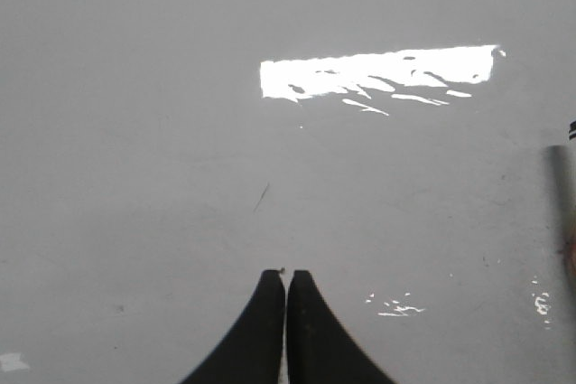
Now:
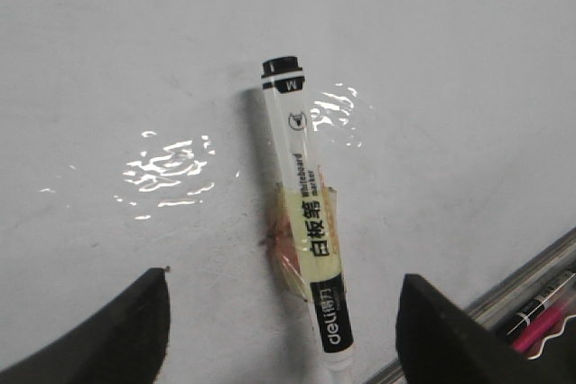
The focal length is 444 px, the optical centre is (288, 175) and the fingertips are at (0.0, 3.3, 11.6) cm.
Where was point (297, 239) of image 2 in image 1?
out of view
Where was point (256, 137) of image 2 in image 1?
[559, 179]
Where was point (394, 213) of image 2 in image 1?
out of view
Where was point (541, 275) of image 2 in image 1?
out of view
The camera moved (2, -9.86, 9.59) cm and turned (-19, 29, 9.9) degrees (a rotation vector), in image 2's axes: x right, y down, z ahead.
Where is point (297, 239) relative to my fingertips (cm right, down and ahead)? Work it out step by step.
In image 1: out of view, so can't triangulate
Depth ≈ 16.3 cm
Right of the camera = (x - centre x) · depth / focal length = (297 - 288) · 16.3 / 444 = 0.3 cm
Down from the camera = (y - centre y) · depth / focal length = (239 - 175) · 16.3 / 444 = 2.3 cm
Offset = (right, down, depth) - fingertips = (0.3, 2.3, 16.3) - (0.0, 3.3, 11.6) = (0.3, -1.0, 4.7) cm
Between the fingers? no
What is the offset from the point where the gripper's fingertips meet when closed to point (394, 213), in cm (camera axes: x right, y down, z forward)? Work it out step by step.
In image 1: out of view, so can't triangulate
Depth ≈ 21.6 cm
Right of the camera = (x - centre x) · depth / focal length = (394 - 288) · 21.6 / 444 = 5.2 cm
Down from the camera = (y - centre y) · depth / focal length = (213 - 175) · 21.6 / 444 = 1.8 cm
Offset = (right, down, depth) - fingertips = (5.2, 1.8, 21.6) - (0.0, 3.3, 11.6) = (5.2, -1.5, 10.0) cm
Between the fingers? no
